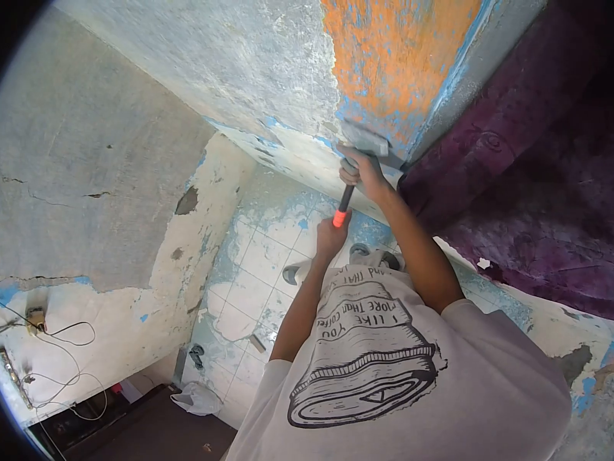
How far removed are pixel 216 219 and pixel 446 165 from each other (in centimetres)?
143.9

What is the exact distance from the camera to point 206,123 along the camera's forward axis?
3.222ft

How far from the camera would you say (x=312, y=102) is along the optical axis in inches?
16.06

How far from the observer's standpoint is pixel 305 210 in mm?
1601

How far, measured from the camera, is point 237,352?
5.361ft

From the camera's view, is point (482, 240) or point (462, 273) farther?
point (462, 273)

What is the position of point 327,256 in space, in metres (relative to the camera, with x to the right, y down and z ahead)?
(0.047, 0.061, 0.547)

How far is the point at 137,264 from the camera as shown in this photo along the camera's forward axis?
923 mm

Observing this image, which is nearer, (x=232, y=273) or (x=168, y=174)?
(x=168, y=174)

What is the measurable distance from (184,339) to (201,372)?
35.4cm

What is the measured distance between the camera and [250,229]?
5.468ft

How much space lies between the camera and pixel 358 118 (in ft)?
1.25

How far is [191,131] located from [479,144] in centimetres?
109.9

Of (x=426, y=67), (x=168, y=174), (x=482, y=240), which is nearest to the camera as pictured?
(x=426, y=67)

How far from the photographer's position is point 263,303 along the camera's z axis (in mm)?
1619

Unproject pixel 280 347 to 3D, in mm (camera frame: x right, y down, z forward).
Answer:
(-54, 224, 417)

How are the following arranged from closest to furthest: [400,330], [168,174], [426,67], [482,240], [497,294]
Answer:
[426,67], [400,330], [482,240], [168,174], [497,294]

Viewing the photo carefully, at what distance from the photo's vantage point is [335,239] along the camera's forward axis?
56.2cm

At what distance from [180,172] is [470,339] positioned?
1215 mm

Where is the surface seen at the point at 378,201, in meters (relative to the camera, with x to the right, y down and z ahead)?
(0.140, -0.059, 0.451)

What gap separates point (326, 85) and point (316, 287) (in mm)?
409

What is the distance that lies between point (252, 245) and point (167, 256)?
0.65 metres
